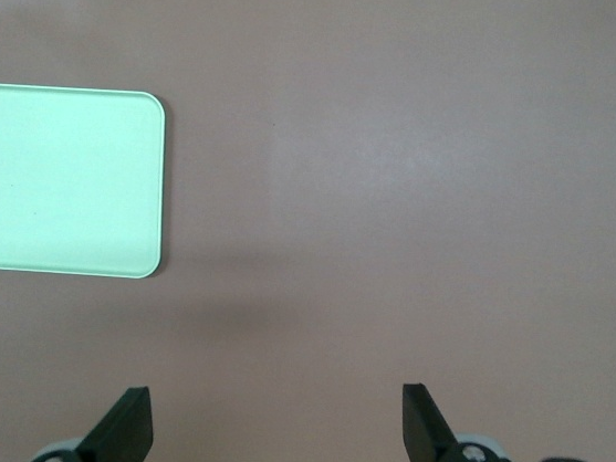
[request] Give me the range from the camera to the tray seen at (49, 180). Answer in centimetres.
[reply] 61.5 cm
[request] For this image, determine the depth of the spot at (251, 181). Answer in centimetres.
[reply] 61.3 cm
[request] Depth to the spot at (405, 118), please. Answer in centimetres.
[reply] 60.1 cm
[request] Could you work out the distance between the spot at (407, 116) and the tray seen at (49, 180)? Answer in centimetres.
[reply] 52.2 cm
[request] Could you work out the distance between the spot at (251, 181) and the spot at (104, 2)? Answer in centimetres.
[reply] 32.4 cm
[request] Is the spot at (295, 170) less than 82 cm from the camera? Write 1 for yes and 0 for no.
[reply] 1
[request] How far apart are the spot at (301, 344) and the spot at (405, 118) in real space, point to point? Answer in centimetres.
[reply] 35.7 cm
